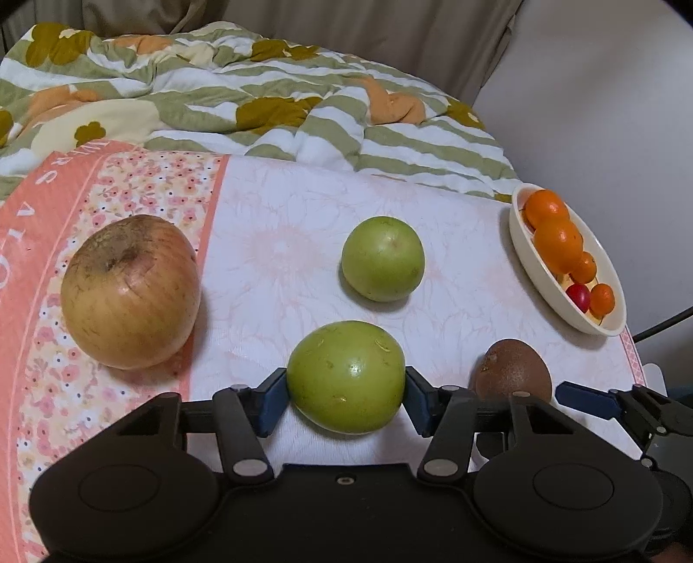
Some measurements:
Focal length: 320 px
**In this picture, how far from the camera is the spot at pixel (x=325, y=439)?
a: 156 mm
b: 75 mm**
a

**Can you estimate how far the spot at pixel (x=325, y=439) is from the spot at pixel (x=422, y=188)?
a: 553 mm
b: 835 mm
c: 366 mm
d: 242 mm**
d

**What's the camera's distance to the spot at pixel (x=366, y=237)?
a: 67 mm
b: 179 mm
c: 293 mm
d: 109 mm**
b

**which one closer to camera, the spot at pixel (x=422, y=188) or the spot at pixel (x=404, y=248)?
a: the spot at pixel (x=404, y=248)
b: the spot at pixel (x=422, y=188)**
a

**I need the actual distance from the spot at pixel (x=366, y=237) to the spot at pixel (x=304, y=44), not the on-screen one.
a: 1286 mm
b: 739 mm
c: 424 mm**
a

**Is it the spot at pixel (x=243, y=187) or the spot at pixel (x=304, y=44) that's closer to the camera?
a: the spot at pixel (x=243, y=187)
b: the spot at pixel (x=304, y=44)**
a

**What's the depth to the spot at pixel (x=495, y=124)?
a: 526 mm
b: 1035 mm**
b

